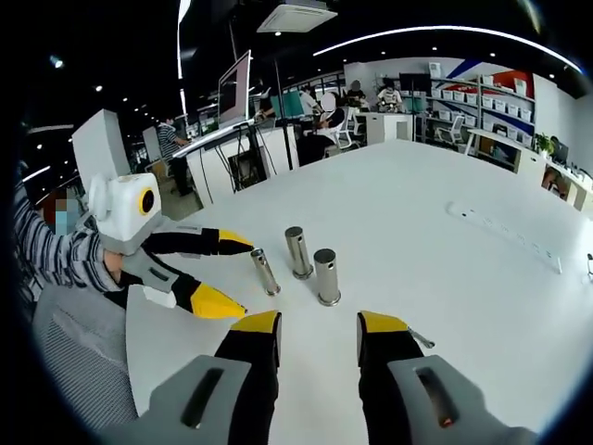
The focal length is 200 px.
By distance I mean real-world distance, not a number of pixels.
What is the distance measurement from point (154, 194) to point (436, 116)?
18.303 feet

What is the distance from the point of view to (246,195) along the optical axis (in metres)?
0.479

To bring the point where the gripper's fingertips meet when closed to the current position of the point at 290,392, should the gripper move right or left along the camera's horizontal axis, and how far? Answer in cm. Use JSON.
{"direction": "left", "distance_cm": 1.9}

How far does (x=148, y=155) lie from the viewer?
3.103 metres

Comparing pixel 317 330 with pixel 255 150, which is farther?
pixel 255 150

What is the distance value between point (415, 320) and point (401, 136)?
378.6 centimetres

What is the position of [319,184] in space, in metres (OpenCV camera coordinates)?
(0.026, -0.100, 0.465)

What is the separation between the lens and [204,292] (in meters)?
0.115

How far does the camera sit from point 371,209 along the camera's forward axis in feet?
1.126

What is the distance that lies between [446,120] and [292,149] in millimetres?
4142

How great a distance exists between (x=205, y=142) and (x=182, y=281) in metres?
0.462

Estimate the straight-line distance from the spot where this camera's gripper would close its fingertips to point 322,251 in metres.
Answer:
0.063

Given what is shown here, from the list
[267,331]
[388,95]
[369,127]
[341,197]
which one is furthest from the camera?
[388,95]

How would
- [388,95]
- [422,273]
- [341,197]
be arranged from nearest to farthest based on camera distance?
[422,273]
[341,197]
[388,95]

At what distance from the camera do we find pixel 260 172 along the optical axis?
31.25 inches

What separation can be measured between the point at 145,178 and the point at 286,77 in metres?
1.796

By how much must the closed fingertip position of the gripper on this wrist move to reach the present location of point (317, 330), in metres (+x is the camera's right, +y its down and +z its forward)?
(0.005, 0.041, 0.050)

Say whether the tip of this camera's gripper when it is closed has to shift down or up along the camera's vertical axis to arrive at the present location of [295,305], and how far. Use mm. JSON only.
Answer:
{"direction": "down", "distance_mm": 25}

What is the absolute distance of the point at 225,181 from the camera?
73.48 inches

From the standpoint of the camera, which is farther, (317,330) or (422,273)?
(422,273)

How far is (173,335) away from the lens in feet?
0.560

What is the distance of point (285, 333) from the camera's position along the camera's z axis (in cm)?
17.5

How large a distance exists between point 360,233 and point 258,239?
16.2 centimetres

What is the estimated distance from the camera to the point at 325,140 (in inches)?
88.23

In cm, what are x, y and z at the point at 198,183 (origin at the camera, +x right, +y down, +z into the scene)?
(-111.9, -44.3, 174.5)

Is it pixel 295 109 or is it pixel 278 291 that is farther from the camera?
pixel 295 109

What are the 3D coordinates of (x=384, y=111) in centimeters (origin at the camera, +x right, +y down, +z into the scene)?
(174.2, -261.8, 368.4)
